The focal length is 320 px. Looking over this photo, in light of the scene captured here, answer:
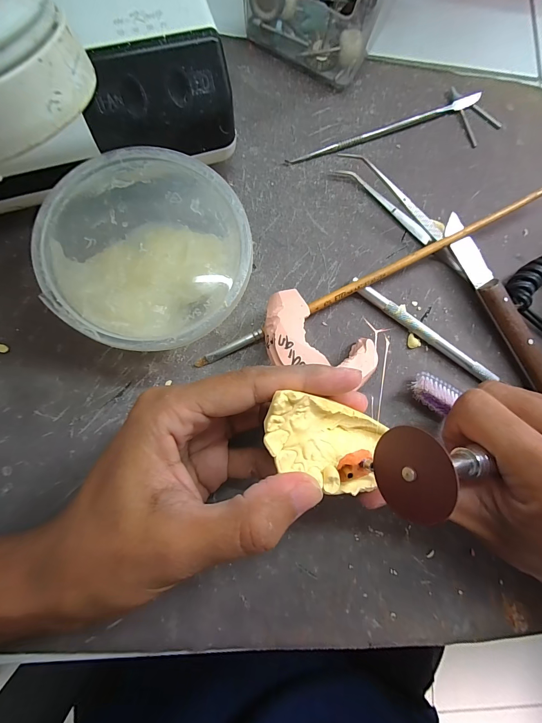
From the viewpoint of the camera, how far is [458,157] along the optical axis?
23.3cm

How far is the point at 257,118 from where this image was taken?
21.9 centimetres

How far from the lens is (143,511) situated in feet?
0.38

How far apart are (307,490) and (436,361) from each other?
14.4 cm

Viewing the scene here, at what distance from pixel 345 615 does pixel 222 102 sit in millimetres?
291

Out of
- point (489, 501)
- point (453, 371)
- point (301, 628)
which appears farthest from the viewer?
point (453, 371)

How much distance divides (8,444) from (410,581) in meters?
0.25

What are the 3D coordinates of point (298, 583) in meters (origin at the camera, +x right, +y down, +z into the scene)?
(0.016, 0.130, 0.184)

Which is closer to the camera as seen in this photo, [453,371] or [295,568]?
[295,568]

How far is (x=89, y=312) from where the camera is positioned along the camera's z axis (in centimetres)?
15.6

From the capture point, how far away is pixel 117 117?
0.15m

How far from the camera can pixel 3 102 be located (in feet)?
0.26

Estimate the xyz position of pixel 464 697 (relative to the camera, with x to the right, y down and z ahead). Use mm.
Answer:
(530, 917, 861)

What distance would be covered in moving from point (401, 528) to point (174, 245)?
217 millimetres

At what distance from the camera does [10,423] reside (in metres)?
0.18

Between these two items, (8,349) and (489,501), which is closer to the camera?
(489,501)

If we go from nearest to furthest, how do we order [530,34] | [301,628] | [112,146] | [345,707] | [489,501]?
[489,501] → [112,146] → [301,628] → [530,34] → [345,707]

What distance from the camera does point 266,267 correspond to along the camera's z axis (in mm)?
207

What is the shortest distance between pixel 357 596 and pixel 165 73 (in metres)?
0.29

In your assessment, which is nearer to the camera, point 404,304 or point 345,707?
point 404,304

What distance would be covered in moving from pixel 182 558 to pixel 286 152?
24.2 cm

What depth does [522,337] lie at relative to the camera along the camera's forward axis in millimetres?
202

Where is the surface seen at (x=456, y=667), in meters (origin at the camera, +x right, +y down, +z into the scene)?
(0.525, 0.868, 0.892)
